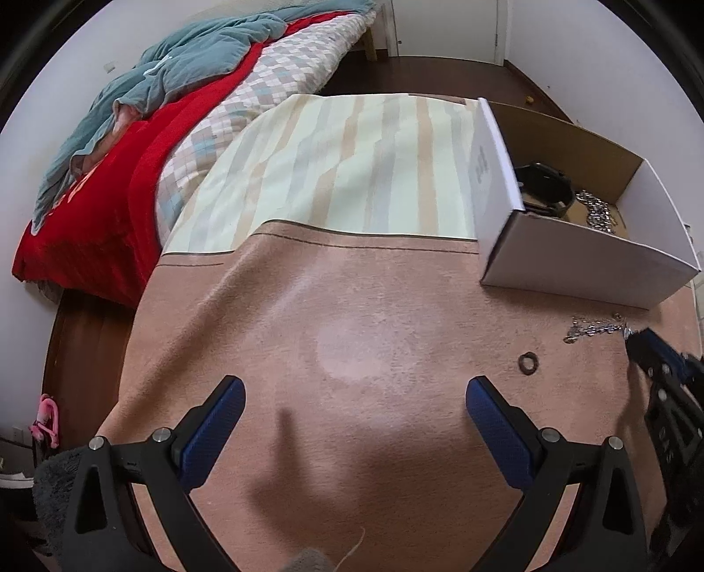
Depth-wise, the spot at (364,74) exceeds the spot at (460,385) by 45.7 in.
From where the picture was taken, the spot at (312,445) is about 5.3 in away.
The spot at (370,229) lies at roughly 7.3 in from the camera.
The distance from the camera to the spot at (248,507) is 4.7 in.
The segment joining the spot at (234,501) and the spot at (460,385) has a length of 6.2 in.
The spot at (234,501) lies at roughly 4.8 in from the camera.
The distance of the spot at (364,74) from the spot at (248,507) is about 77.7 in.
